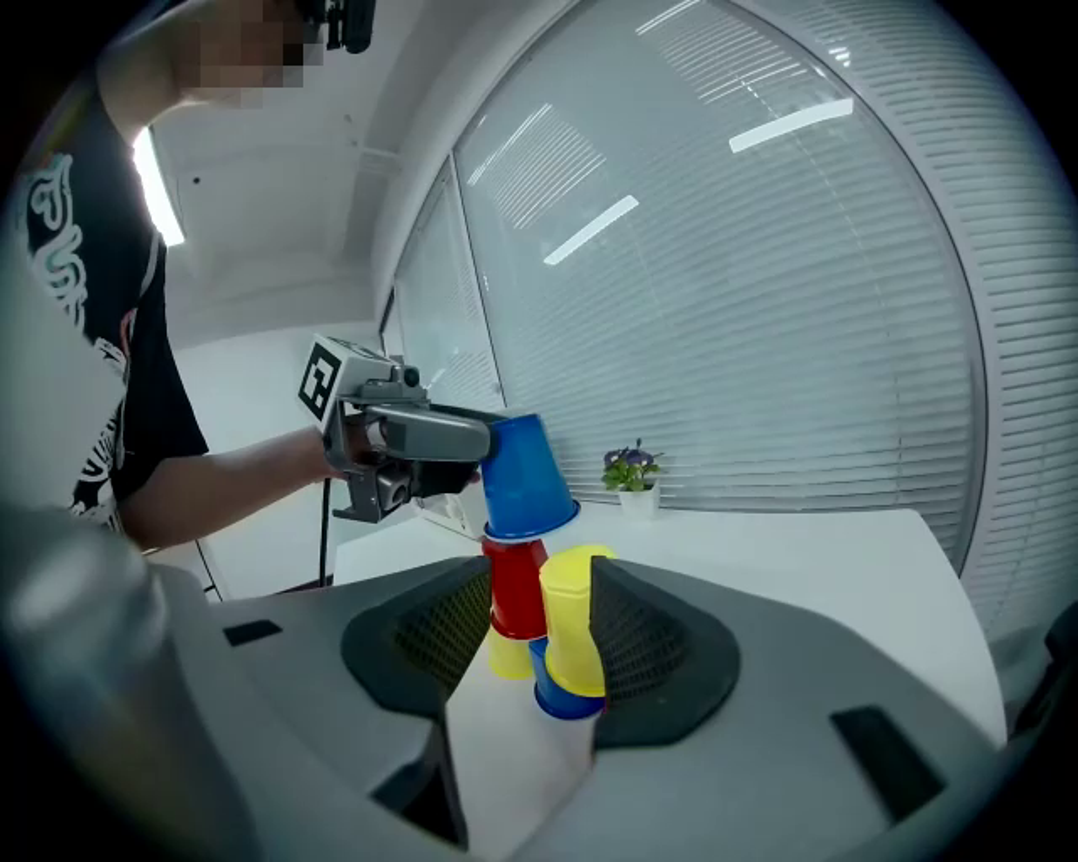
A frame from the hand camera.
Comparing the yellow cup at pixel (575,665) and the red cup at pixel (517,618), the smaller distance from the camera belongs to the yellow cup.
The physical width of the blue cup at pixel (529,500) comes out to 0.05 m.
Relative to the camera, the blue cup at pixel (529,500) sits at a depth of 0.15 m.
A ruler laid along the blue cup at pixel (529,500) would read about 0.07 m.
